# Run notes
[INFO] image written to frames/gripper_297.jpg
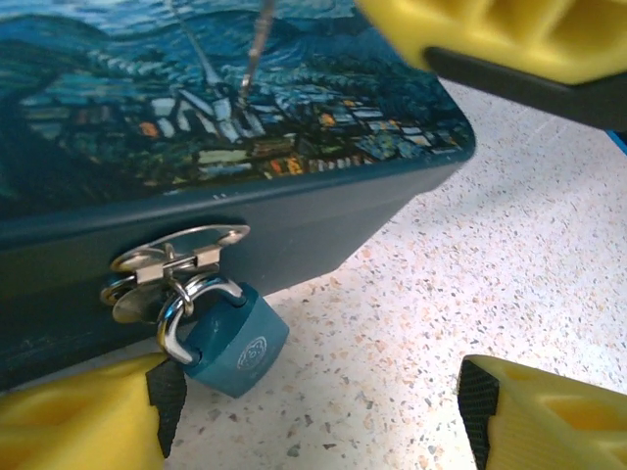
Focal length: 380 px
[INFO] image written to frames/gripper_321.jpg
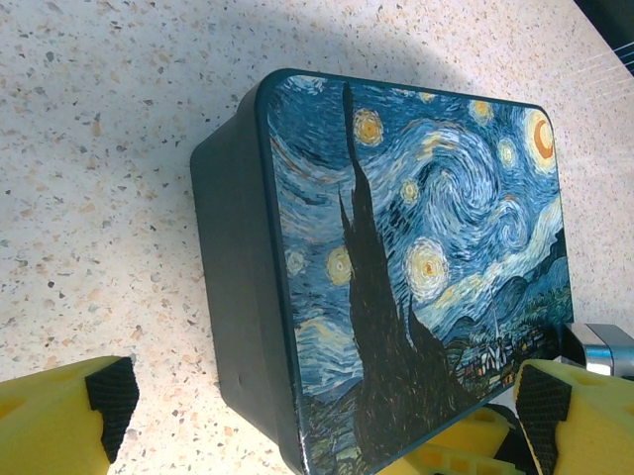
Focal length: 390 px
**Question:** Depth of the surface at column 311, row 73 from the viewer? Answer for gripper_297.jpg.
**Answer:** About 8.6 cm.

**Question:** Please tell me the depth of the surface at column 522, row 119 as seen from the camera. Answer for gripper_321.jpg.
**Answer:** It's about 18.5 cm away.

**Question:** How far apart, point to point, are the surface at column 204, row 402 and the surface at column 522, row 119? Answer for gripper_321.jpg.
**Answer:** It comes to 19.8 cm.

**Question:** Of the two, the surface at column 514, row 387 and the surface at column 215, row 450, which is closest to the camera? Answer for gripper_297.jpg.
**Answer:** Should be the surface at column 514, row 387.

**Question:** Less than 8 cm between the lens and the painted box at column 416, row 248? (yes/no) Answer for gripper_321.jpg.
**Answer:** no

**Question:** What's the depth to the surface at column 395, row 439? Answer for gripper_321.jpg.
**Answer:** The depth is 12.9 cm.

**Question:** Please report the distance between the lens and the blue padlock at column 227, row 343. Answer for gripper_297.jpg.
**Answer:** That's 9.0 cm.

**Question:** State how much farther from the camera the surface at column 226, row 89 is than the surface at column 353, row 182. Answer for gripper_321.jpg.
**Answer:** 5.7 cm more distance.

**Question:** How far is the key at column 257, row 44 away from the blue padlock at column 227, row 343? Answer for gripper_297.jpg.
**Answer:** Approximately 6.7 cm.

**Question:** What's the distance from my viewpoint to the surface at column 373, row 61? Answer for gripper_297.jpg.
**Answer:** Its depth is about 9.7 cm.

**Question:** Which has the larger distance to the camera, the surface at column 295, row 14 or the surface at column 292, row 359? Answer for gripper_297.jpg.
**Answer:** The more distant is the surface at column 292, row 359.

